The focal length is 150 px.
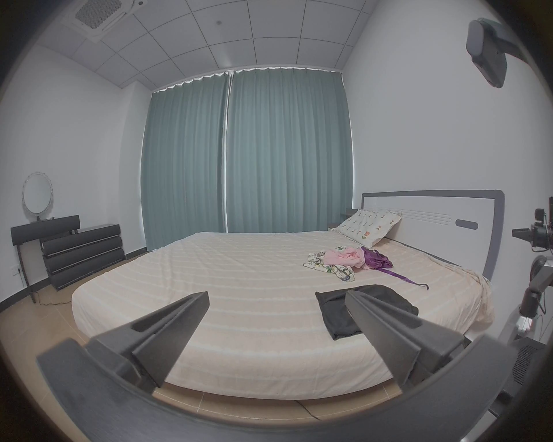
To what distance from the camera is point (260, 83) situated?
68.22 inches

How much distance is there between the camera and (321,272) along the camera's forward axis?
2.398 feet

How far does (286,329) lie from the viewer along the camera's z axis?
14.80 inches

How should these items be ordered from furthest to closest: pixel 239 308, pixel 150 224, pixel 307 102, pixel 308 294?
pixel 150 224 → pixel 307 102 → pixel 308 294 → pixel 239 308

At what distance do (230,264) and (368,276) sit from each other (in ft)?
2.439

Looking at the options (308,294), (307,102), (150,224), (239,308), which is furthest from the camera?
(150,224)

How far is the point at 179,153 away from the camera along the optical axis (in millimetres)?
1871

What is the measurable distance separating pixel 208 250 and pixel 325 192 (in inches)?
63.87

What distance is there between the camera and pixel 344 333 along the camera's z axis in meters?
0.329

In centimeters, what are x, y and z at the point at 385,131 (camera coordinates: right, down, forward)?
(108.1, -89.3, 113.0)

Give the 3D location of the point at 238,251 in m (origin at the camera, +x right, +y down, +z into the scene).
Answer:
(-0.273, 0.221, 1.068)

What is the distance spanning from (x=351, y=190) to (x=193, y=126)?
2490mm

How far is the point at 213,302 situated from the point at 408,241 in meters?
1.355

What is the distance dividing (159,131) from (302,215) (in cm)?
265.1

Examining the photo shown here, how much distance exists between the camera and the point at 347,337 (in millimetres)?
322

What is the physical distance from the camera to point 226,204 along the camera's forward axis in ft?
6.532

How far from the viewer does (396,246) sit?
3.267ft

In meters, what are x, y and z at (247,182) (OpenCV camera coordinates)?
(-0.383, -0.515, 1.951)

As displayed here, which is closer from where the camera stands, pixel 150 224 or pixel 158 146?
pixel 158 146

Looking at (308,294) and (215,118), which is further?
(215,118)

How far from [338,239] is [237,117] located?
2.048 m

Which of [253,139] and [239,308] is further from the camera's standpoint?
[253,139]

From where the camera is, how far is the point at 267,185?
1957mm
